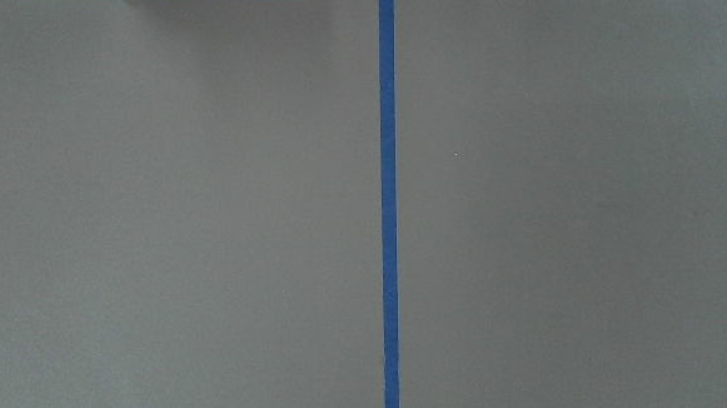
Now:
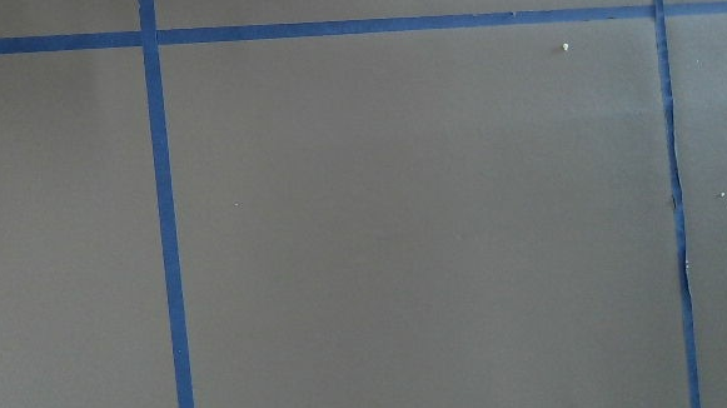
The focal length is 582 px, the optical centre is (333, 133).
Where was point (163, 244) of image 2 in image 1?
[382, 185]
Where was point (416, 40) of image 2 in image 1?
out of view
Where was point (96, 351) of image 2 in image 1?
[314, 278]
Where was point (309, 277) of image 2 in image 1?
[523, 236]
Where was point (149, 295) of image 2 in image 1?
[365, 233]
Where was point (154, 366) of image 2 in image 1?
[364, 301]
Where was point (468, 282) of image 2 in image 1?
[695, 264]
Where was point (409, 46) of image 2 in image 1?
[657, 2]
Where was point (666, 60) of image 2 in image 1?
out of view
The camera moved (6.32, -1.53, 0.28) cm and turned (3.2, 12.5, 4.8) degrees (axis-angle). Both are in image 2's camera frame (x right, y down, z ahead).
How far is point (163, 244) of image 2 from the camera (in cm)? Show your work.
Match in image 1: (382, 185)
Lens distortion: small
With the camera's turn undone = (382, 185) rotated by (-3.2, -12.5, -4.8) degrees = (260, 219)
Shift in x = 260 − 163 = 97 px
Pixels from centre = 260 − 333 = -73 px
Depth = (focal length × move right − pixels from centre × move ahead) ÷ shift = (582 × 6.32 − (-73) × 0.28) ÷ 97 = (3678.24 − (-20.44)) ÷ 97 = 3698.68 ÷ 97 = 38.1 cm
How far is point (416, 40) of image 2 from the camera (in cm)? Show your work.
Match in image 1: out of view, so can't triangulate
Estimated depth ≈ 42.7 cm
